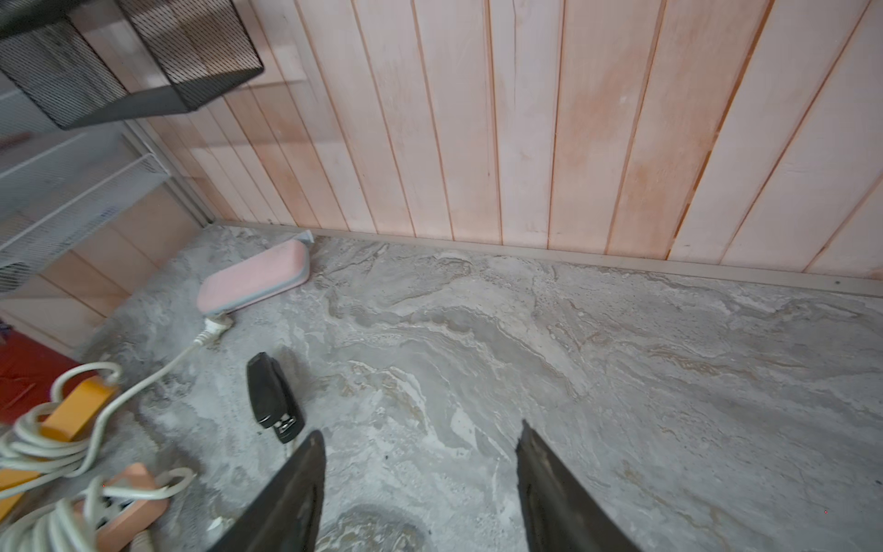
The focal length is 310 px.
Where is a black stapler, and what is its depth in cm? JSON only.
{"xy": [277, 412], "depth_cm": 31.3}
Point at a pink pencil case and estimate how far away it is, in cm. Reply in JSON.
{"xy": [274, 271], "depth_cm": 47.0}
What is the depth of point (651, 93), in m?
0.286
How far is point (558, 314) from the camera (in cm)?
34.8
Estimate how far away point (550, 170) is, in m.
0.368
